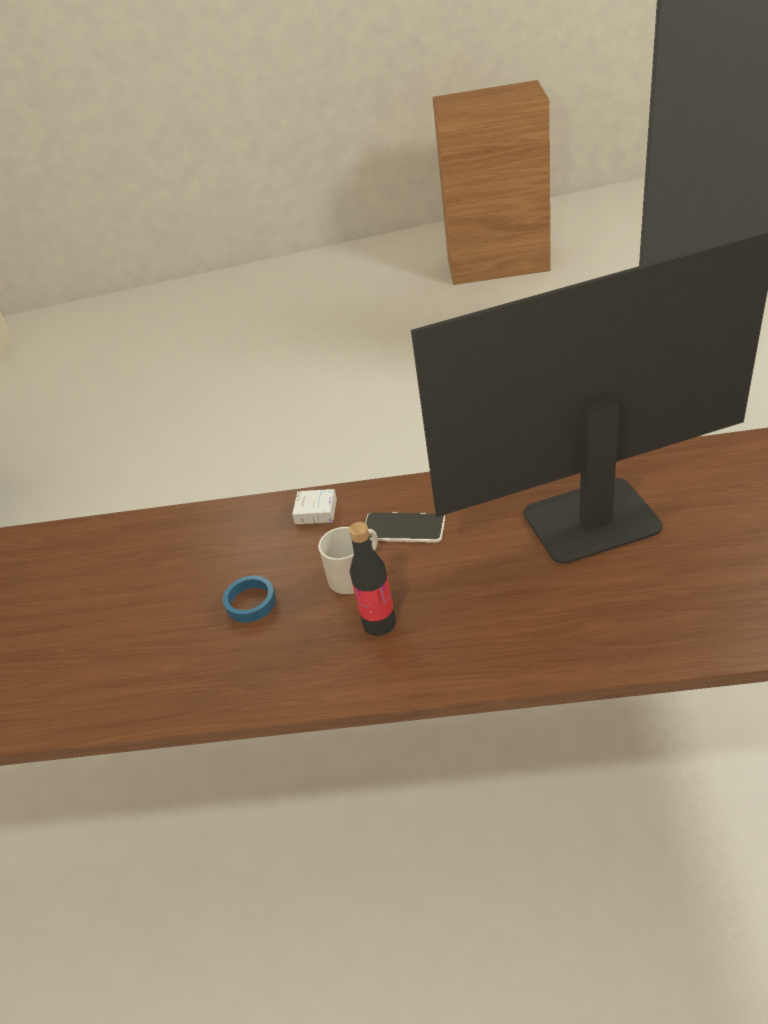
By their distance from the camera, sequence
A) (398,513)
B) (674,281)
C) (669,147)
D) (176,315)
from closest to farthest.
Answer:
(674,281)
(398,513)
(669,147)
(176,315)

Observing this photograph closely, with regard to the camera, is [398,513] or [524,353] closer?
[524,353]

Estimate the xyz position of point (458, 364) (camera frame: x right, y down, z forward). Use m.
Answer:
(0.114, -0.225, 1.276)

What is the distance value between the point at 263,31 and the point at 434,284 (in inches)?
48.96

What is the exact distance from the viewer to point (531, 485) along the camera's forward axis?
148.1cm

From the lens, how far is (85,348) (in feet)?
12.085

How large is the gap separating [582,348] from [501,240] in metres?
2.358

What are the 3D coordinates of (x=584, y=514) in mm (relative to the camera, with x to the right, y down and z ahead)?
(368, 5, 1536)

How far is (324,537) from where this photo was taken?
152.9 centimetres

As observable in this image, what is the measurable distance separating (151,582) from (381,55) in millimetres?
2919

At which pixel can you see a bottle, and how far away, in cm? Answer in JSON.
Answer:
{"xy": [370, 584], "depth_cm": 136.9}

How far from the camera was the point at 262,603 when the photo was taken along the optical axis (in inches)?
59.80

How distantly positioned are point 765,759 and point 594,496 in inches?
31.74

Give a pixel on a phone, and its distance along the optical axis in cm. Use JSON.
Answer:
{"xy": [406, 526], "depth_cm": 163.9}

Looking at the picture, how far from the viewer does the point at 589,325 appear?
4.267 feet

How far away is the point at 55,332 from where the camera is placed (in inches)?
151.10

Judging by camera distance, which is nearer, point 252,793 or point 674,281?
point 674,281

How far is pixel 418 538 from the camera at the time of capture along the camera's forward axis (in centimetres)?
160.9

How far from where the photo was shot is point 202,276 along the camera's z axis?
405.7cm
